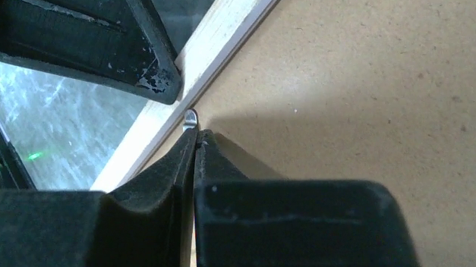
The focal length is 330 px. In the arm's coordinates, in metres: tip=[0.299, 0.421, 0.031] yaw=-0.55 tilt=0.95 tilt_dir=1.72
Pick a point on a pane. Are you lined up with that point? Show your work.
Pane: pixel (65, 117)
Spot straight below the gripper: (207, 133)
Error right in the picture ~ -0.170 m
Error up in the picture ~ -0.025 m, ignoring height (the point only appears above the landing spot because of the viewpoint)
Picture right, in the arm's axes = (cos(yaw), sin(yaw)) = (cos(-0.55), sin(-0.55)) = (0.853, -0.523)
Picture up, in the arm's axes = (-sin(yaw), cos(yaw)) = (0.523, 0.853)
Move = error right * picture right + error up * picture up = -0.170 * (0.853, -0.523) + (-0.025) * (0.523, 0.853) = (-0.158, 0.068) m
Target = tip + move = (0.299, 0.421) + (-0.158, 0.068) = (0.141, 0.489) m
Length of the move = sqrt((-0.158)**2 + 0.068**2) = 0.172 m
Lined up (within 0.02 m)? 0.172 >= 0.02, so no
